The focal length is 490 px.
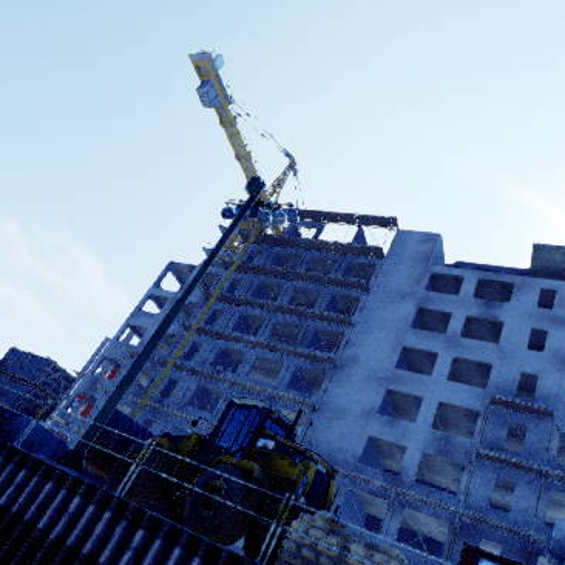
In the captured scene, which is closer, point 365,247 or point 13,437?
point 13,437

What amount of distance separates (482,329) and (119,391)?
1330 inches

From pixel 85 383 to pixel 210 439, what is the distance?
3636cm

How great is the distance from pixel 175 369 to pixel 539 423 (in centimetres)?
3008

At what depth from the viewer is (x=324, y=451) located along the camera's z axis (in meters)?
35.1

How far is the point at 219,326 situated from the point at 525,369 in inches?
1046

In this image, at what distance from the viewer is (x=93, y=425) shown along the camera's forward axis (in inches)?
526

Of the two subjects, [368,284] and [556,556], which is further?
[368,284]

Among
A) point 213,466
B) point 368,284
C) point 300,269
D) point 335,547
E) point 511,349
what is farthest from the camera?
point 300,269

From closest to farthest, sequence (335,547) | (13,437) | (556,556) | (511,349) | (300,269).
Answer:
(556,556), (335,547), (13,437), (511,349), (300,269)

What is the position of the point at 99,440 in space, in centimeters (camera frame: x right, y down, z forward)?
(-630, 555, 1718)

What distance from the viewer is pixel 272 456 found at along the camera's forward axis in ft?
44.6

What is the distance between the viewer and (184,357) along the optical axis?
45877 mm

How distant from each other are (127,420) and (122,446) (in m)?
1.21

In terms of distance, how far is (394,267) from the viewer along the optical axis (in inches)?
1758

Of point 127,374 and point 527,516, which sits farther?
point 527,516

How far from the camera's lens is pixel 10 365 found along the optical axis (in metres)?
16.5

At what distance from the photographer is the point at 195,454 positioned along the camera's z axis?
47.5ft

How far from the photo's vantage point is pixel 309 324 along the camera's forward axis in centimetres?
4311

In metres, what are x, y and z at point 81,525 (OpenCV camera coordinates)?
(-4.35, 5.31, 10.64)

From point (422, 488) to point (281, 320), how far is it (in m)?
19.3

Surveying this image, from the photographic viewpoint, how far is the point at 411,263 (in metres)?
44.4

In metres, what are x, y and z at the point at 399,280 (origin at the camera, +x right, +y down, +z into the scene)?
(10.46, -0.07, 43.50)
